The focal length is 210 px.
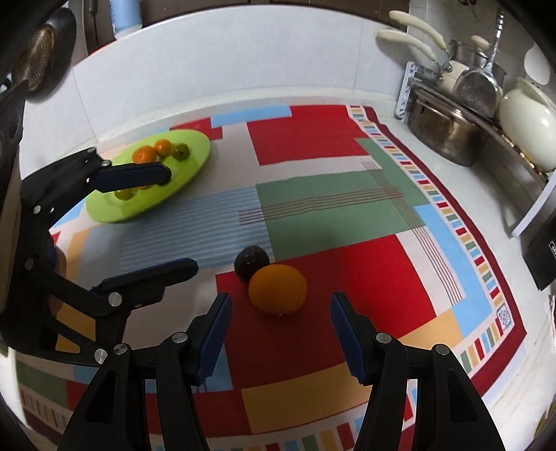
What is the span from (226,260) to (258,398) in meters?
0.122

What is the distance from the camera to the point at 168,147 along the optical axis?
11.02 inches

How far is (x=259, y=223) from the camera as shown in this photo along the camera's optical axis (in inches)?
8.47

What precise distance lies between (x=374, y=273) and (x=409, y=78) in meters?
0.462

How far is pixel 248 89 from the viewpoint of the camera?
0.340m

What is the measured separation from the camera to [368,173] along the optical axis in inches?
10.62

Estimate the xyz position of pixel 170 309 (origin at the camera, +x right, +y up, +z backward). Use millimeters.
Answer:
(-95, -61, -159)

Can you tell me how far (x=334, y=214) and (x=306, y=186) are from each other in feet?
0.172

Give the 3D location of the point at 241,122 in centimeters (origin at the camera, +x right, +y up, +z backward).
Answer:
(-7.4, 21.8, -35.4)

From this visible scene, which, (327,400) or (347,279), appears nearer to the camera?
(327,400)

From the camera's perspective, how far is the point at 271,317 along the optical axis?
0.159 meters

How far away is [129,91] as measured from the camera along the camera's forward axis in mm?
256

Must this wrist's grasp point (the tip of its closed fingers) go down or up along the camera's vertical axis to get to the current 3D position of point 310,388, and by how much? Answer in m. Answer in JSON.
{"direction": "down", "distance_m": 0.072}

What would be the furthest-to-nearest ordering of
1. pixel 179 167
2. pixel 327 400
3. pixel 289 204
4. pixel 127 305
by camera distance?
1. pixel 179 167
2. pixel 289 204
3. pixel 327 400
4. pixel 127 305

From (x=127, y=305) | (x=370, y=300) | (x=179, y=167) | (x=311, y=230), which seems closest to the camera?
(x=127, y=305)

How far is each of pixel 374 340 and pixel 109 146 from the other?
1.732 feet

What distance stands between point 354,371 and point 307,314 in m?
0.089

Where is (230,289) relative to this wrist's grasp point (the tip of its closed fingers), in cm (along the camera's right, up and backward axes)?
(-4.3, -0.7, -4.4)

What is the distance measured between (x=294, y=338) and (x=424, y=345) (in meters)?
0.115

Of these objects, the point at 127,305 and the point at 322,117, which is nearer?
the point at 127,305

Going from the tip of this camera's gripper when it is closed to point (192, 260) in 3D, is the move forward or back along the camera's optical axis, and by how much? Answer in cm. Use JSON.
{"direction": "back", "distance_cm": 2.2}

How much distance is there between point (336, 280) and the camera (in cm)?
17.8

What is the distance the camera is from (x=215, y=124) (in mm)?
346

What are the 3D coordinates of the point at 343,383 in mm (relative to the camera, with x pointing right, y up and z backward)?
(46, -107, -127)

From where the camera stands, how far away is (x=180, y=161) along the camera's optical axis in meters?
0.277

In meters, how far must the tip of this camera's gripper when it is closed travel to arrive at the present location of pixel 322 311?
0.051

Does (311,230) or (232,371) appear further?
(311,230)
